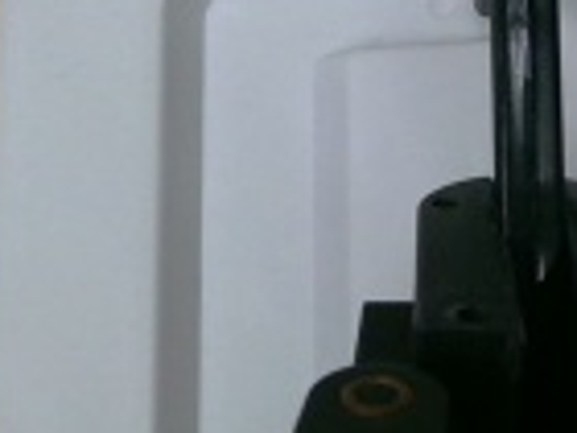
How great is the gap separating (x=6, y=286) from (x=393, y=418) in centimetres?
10.6

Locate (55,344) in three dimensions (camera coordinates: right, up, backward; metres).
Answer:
(-0.037, -0.021, -0.156)

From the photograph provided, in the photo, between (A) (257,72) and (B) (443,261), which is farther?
(A) (257,72)

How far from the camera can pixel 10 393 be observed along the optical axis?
0.158m

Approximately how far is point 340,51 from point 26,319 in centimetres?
6.8

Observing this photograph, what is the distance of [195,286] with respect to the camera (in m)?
0.151

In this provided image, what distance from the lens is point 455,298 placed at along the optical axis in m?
0.079

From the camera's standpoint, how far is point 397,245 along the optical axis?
0.140 meters

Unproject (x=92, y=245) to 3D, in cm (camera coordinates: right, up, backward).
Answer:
(-3.1, -0.5, -15.4)

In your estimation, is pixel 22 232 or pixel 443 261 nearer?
pixel 443 261

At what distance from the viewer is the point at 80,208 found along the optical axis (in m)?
0.156

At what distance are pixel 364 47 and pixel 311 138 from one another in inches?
0.67

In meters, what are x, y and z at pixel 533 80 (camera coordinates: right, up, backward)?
(0.024, 0.013, -0.086)

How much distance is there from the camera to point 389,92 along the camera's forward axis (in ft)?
0.464

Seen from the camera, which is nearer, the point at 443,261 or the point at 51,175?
the point at 443,261

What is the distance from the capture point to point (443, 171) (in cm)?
13.8

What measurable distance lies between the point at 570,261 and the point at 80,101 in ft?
0.321

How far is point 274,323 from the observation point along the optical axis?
0.483 ft

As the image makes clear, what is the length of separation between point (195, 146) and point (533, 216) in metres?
0.077

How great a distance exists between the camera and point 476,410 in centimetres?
7.5
